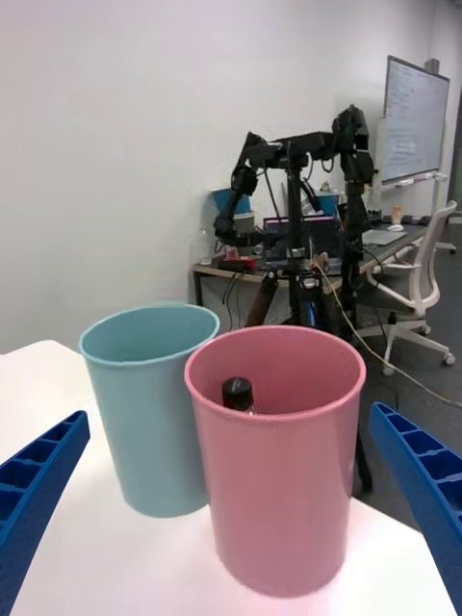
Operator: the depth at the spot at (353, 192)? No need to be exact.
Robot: That's 0.8 meters.
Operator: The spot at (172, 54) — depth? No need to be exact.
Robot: About 1.7 meters from the camera.
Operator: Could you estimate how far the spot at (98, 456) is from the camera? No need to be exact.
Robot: 0.6 meters from the camera.
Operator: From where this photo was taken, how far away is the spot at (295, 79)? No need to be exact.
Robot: Depth: 2.4 meters.
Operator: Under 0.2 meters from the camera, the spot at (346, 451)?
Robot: nope
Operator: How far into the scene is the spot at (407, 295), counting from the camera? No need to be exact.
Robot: Looks like 2.2 meters.
